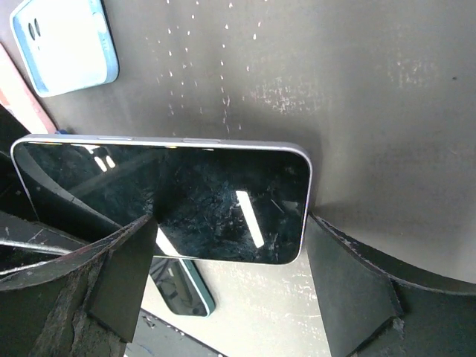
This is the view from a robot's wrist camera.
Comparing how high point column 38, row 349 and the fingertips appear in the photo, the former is lower.
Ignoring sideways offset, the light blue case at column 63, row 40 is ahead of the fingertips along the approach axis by 169 mm.
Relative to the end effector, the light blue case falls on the left.
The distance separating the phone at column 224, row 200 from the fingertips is 16 mm.
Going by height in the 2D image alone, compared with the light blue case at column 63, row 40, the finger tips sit lower.
